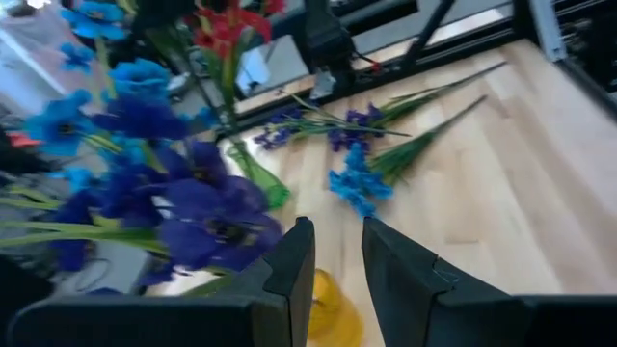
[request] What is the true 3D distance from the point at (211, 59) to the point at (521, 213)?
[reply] 16.6 inches.
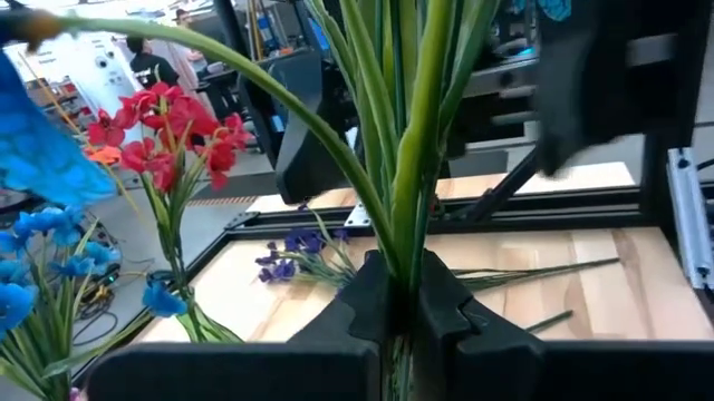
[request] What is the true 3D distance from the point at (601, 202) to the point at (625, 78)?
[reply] 17.8 inches.
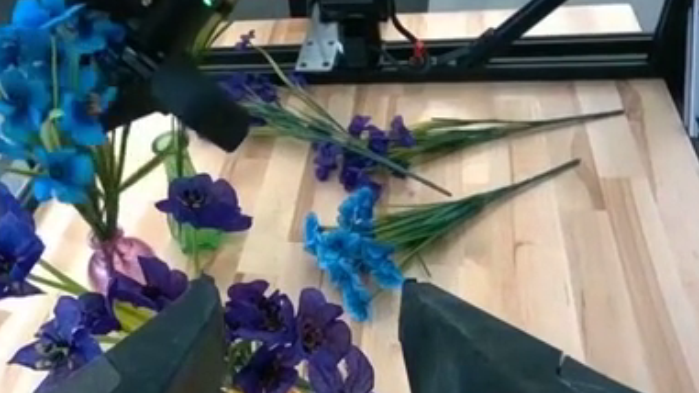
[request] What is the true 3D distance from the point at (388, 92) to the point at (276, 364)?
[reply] 24.4 inches.
